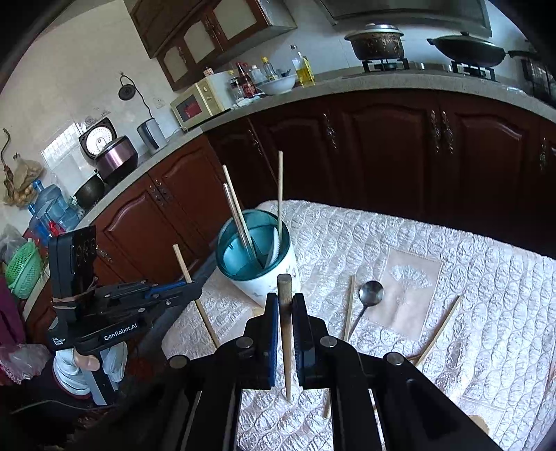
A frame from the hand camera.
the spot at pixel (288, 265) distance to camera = 0.313m
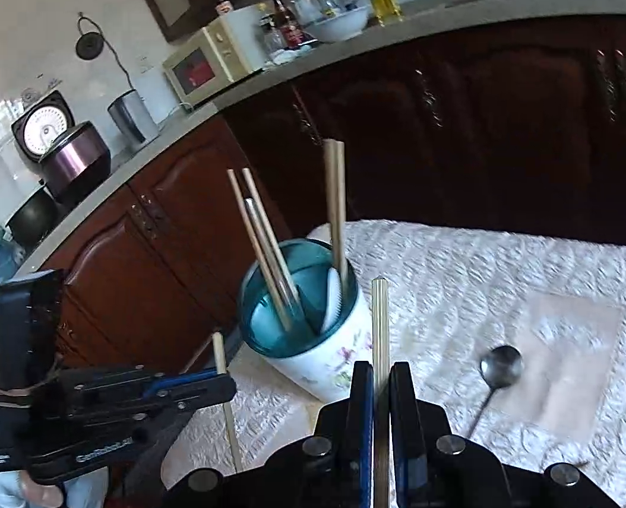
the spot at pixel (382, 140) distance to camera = 0.931m
